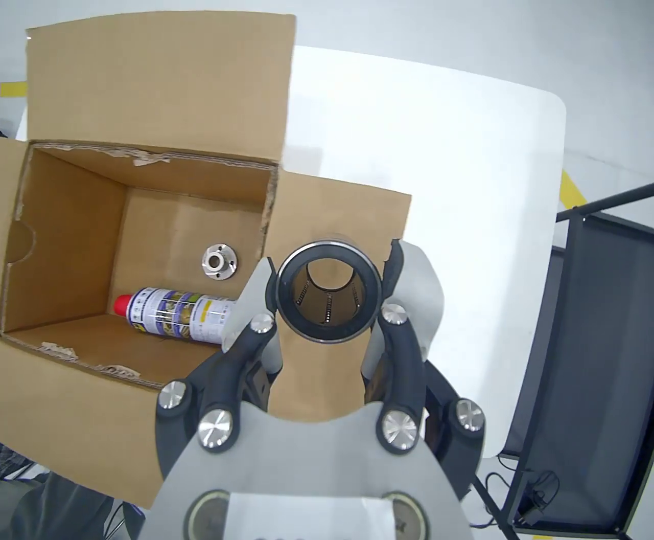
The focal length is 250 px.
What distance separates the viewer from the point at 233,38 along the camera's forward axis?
19.7 centimetres

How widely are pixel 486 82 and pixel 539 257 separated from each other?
11.85 inches

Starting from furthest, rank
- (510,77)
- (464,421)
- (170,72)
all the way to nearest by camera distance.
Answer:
1. (510,77)
2. (170,72)
3. (464,421)

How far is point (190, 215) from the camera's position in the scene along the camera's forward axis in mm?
384

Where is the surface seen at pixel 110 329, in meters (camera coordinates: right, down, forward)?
(-0.304, 0.099, 0.329)

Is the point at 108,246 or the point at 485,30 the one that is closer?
the point at 108,246

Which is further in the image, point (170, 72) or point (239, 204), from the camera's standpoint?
point (239, 204)

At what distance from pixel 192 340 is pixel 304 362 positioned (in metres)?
0.216

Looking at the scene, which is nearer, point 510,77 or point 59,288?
point 59,288

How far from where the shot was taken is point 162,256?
0.384m

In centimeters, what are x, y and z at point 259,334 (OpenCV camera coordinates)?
(-2.3, 2.6, 8.5)

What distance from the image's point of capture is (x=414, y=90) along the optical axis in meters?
0.383

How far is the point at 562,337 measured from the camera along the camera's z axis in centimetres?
54.1

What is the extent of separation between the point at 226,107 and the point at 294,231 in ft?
0.420

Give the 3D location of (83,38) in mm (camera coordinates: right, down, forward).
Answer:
(-241, -223, 208)

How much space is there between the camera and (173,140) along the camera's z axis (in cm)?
22.3

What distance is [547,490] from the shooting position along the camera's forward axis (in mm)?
508

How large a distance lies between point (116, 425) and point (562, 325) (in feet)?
2.779

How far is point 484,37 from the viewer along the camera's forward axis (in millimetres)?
1042

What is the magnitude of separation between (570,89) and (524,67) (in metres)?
0.248

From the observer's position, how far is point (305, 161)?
38.8cm

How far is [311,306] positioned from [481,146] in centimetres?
41.2

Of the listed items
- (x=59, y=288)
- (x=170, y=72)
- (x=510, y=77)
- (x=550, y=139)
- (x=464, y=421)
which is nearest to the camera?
(x=464, y=421)
